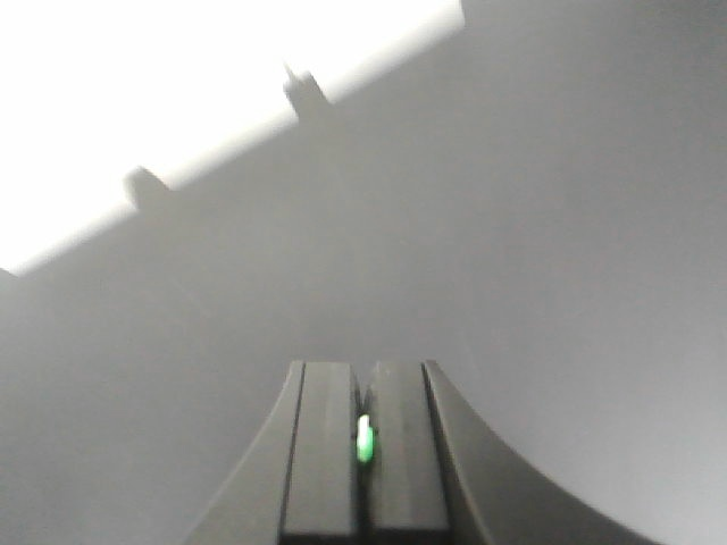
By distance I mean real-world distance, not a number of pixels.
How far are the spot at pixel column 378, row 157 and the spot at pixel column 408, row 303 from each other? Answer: It's about 0.098 m.
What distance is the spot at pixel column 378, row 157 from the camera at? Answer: About 0.359 m from the camera.
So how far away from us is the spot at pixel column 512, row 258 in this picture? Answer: Maybe 0.322 m.
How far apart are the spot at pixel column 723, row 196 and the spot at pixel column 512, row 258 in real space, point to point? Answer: Roughly 0.122 m.
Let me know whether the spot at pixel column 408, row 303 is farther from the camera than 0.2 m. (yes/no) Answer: Yes.
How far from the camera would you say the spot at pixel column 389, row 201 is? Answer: That's 0.355 m.
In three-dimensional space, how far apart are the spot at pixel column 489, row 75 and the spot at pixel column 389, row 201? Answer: Around 0.107 m, point to point.
